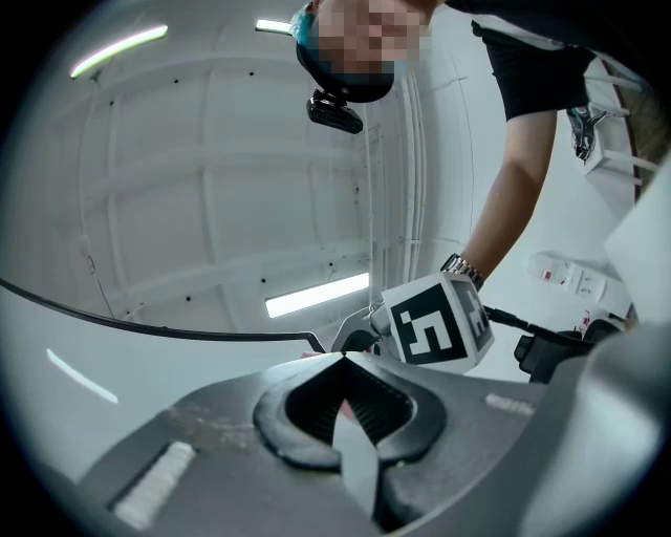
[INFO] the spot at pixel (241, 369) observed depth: 0.175 m.
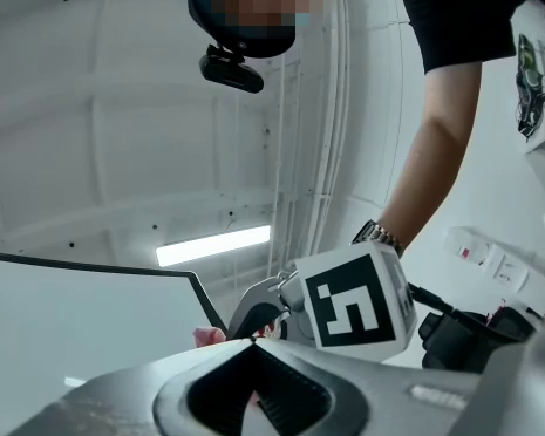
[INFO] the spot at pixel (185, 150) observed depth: 2.005 m.
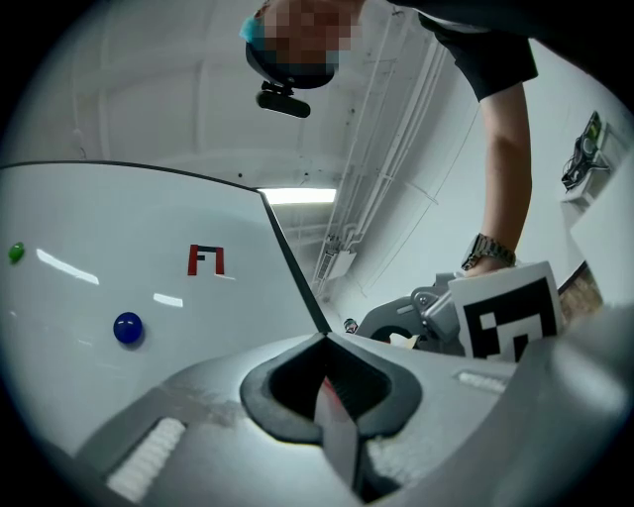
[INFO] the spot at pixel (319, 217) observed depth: 2.998 m.
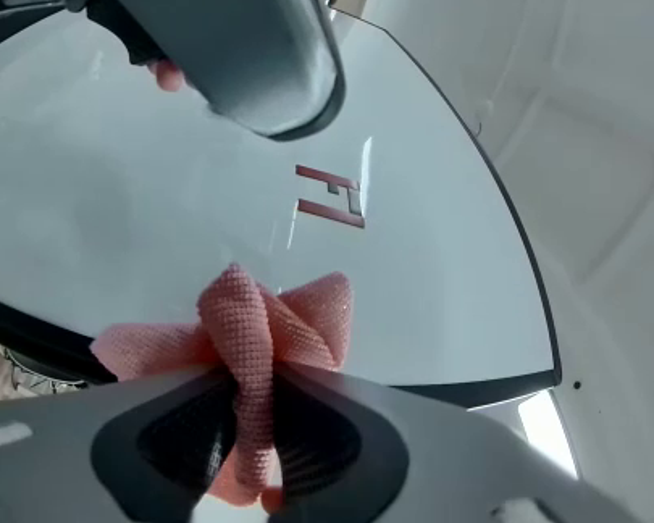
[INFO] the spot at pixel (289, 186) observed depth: 0.173 m.
